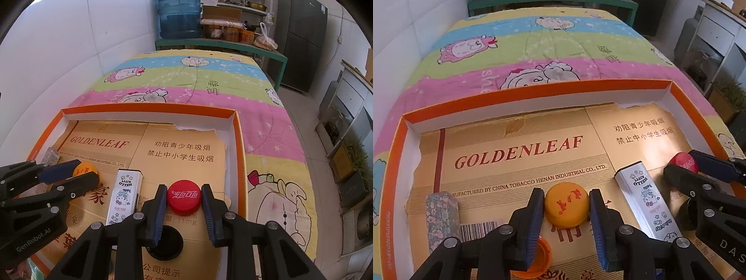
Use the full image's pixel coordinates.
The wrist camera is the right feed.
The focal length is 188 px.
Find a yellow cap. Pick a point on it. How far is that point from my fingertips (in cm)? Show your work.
Where the fingertips would meet: at (567, 194), depth: about 13.1 cm
Yellow cap: at (566, 208), depth: about 11.2 cm
Forward = object depth - fingertip depth = 11.2 - 13.1 = -1.9 cm
Right of the fingertips: about 0.0 cm
Down from the fingertips: about 0.4 cm
Straight-line distance = sqrt(forward^2 + right^2 + down^2) = sqrt((-1.9)^2 + 0.0^2 + 0.4^2) = 1.9 cm
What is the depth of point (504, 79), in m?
0.213
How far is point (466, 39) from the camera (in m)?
0.300
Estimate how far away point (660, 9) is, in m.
1.471
